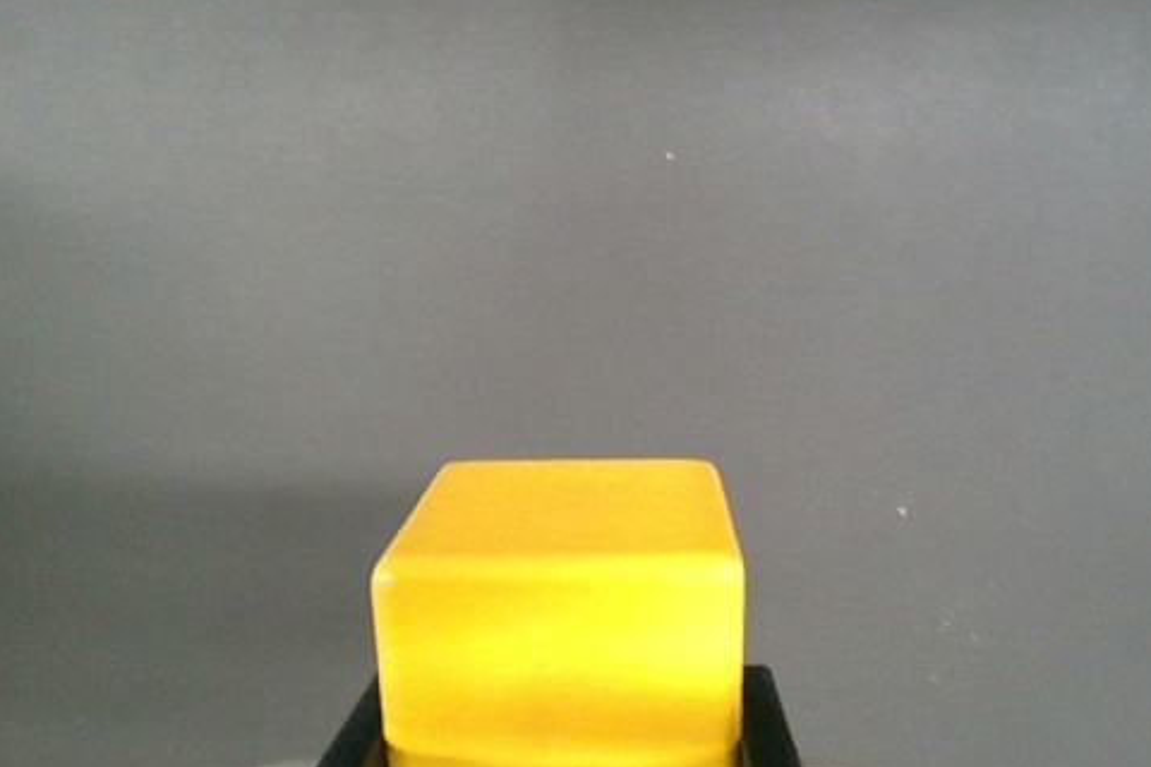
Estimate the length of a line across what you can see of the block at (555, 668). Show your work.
True span ≈ 4.9 cm
Opposite edges: (380, 668), (739, 668)
Span in pixels = 739 - 380 = 359 px
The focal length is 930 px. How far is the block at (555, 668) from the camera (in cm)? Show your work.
Depth = focal length × true span / span in pixels = 930 × 4.9 / 359 = 12.7 cm
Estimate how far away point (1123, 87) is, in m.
0.480
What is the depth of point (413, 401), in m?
0.537
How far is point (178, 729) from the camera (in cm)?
58.4
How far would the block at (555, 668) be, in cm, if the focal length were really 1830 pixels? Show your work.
Depth = focal length × true span / span in pixels = 1830 × 4.9 / 359 = 25.0 cm
